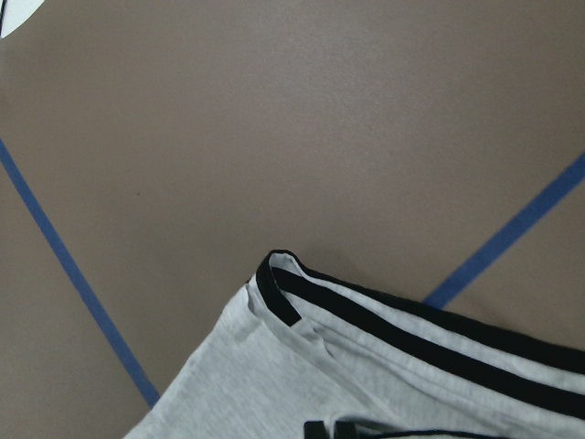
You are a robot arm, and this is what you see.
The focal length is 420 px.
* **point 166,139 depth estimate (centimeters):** 30
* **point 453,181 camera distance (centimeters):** 24
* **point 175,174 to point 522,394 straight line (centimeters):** 25
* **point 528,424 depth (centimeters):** 21
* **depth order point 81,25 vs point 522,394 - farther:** point 81,25
